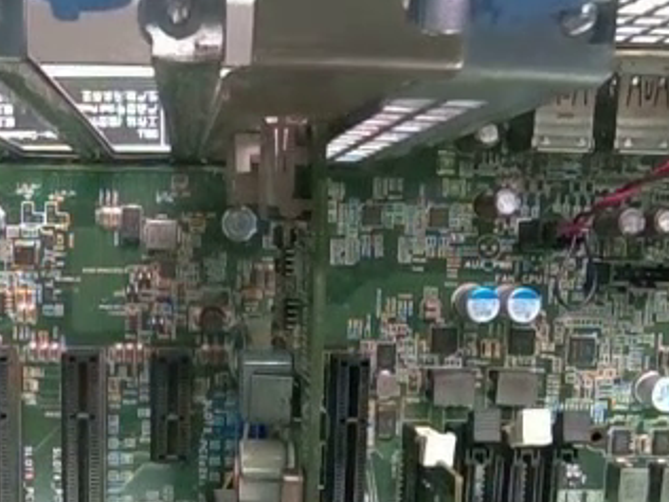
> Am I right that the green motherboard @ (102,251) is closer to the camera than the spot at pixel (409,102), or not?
no
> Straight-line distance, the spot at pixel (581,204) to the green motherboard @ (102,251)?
around 11.3 centimetres
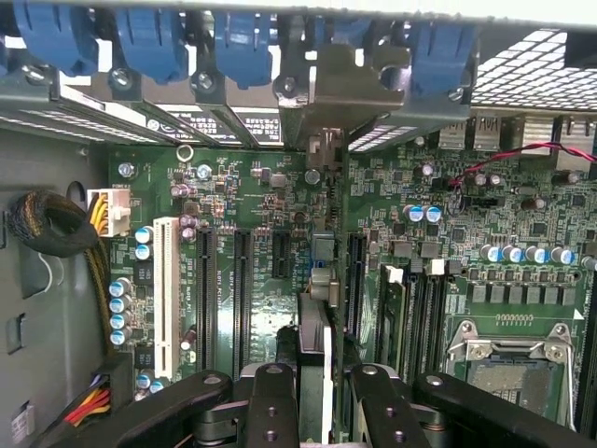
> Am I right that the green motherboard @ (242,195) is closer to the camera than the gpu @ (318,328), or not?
no
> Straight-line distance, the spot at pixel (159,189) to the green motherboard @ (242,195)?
around 4.6 centimetres
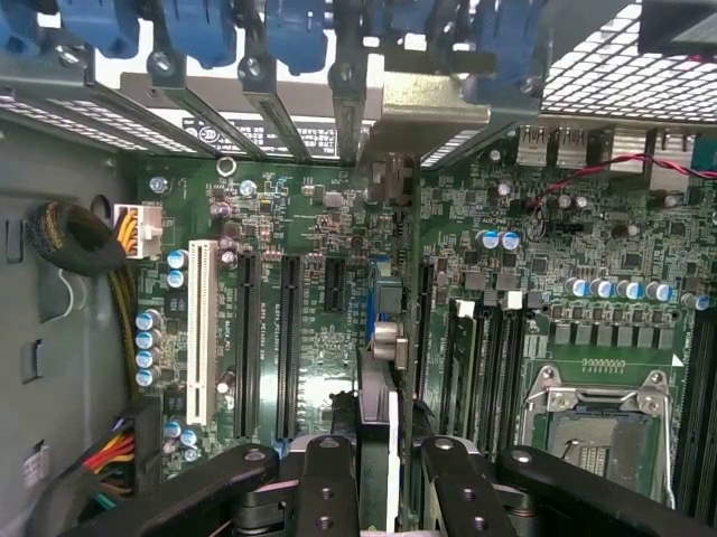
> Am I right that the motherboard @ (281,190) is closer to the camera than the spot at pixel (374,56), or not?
no
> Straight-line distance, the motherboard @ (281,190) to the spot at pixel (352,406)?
around 11.2 centimetres
